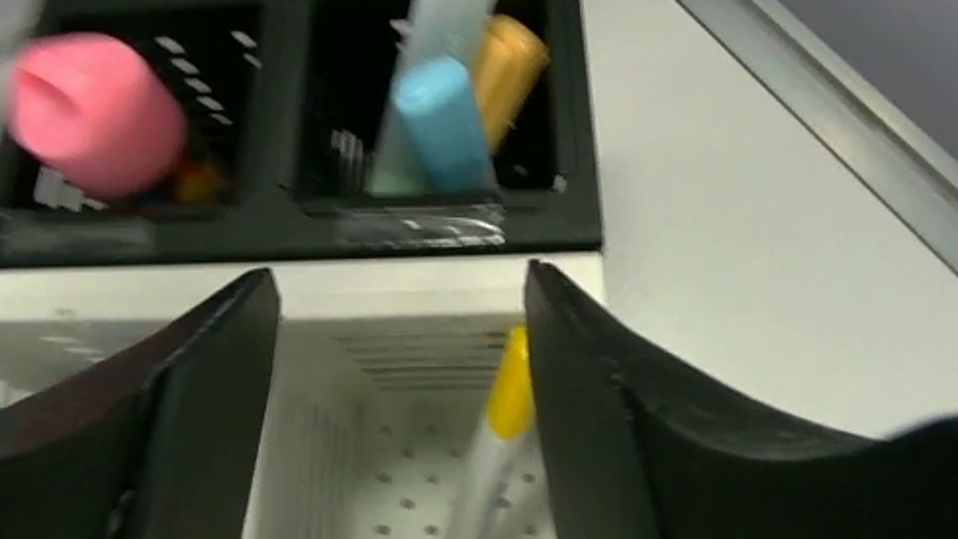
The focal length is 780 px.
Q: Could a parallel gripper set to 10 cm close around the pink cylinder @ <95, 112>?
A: Yes.
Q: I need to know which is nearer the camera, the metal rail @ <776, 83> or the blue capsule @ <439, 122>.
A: The blue capsule is closer.
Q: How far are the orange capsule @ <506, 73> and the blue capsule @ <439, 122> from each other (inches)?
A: Looks like 1.5 in.
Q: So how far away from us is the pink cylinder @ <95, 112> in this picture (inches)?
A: Around 8.4 in.
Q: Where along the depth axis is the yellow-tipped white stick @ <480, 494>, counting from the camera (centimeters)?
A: Looks like 21.6 cm.
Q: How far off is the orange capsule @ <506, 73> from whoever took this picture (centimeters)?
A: Around 24.6 cm.
